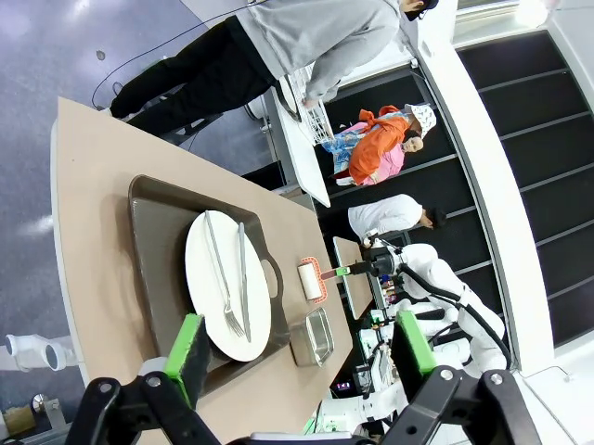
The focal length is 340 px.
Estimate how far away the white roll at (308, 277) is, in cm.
101.0
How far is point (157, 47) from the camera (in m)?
2.05
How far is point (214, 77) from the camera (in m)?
1.17
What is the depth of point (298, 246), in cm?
103.5
